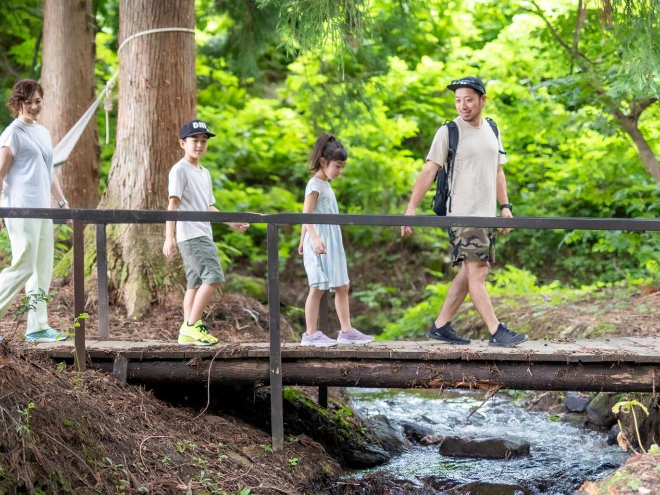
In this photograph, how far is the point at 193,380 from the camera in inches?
240

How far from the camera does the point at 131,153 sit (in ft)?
25.8

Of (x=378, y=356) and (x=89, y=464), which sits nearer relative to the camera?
(x=89, y=464)

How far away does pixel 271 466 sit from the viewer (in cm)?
574

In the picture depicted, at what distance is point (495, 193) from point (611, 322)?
3307 millimetres

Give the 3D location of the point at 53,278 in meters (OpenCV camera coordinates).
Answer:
(-2.80, 0.31, 8.64)

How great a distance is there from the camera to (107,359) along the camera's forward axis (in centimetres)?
608

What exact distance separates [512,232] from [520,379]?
10.3 metres

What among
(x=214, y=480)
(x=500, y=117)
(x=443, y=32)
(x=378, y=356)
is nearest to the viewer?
(x=214, y=480)

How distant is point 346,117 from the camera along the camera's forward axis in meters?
11.3

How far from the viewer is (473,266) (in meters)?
6.26

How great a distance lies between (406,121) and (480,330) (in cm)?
496

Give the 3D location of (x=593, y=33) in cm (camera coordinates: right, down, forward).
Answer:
(351, -284, 1170)

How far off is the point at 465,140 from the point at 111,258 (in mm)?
3520

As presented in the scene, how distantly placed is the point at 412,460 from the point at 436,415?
6.44 feet

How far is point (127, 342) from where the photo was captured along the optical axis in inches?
251

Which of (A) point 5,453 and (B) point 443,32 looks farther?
(B) point 443,32

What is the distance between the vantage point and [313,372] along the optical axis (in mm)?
6132

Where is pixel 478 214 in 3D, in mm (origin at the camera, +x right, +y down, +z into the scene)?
(1062, -235, 6250)

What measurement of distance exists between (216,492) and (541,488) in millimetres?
2456

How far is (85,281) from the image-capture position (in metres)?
8.00

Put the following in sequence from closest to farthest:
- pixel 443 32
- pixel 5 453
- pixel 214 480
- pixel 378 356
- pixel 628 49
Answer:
pixel 5 453 < pixel 214 480 < pixel 378 356 < pixel 628 49 < pixel 443 32
